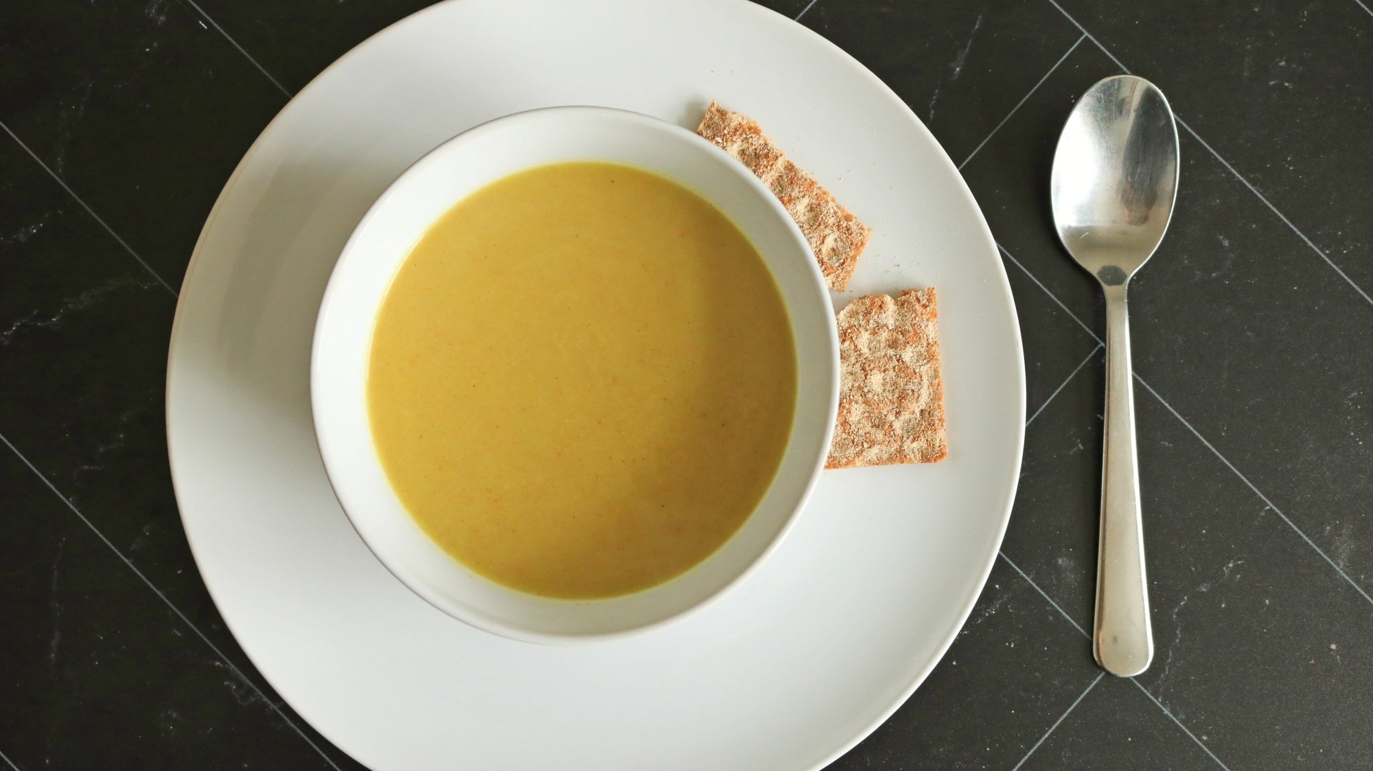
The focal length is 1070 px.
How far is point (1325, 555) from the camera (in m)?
0.390
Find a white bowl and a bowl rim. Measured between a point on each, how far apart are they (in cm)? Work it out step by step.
White bowl: at (388, 255), depth ≈ 29.6 cm
Bowl rim: at (469, 610), depth ≈ 27.6 cm
Offset in the image plane ≈ 9.7 cm
Depth offset = 29.6 - 27.6 = 2.0 cm
Distance = √(offset in the image plane² + depth offset²) = √(9.7² + 2.0²) = 9.9 cm
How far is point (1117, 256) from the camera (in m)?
0.375
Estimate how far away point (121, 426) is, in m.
0.374
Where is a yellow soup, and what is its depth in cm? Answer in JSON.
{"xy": [582, 380], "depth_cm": 30.6}
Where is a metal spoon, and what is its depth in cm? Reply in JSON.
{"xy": [1113, 248], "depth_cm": 37.5}
